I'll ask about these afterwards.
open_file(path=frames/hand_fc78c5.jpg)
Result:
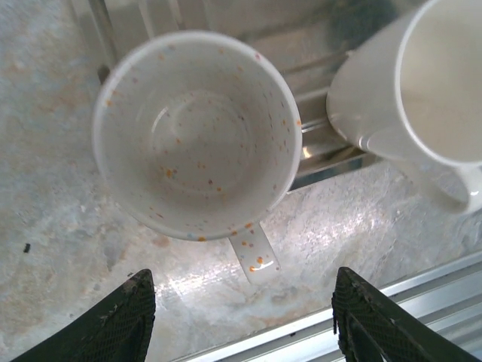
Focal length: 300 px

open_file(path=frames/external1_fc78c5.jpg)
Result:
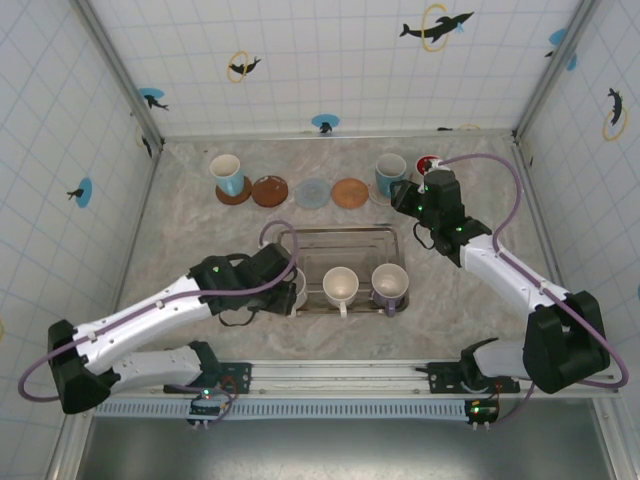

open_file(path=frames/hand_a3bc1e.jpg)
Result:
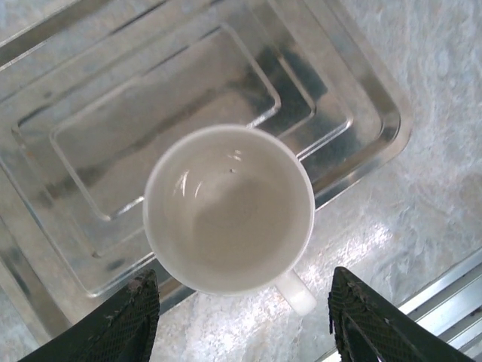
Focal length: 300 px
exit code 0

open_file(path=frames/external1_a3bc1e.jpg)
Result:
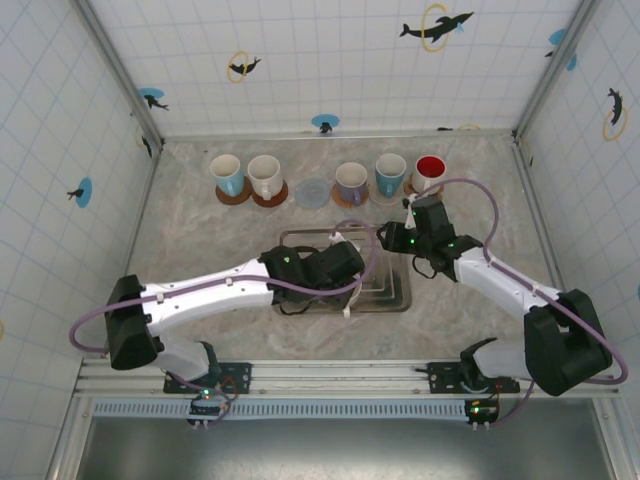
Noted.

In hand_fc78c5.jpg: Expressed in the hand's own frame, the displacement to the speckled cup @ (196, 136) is 0.034 metres to the left, 0.002 metres up and 0.140 metres forward.
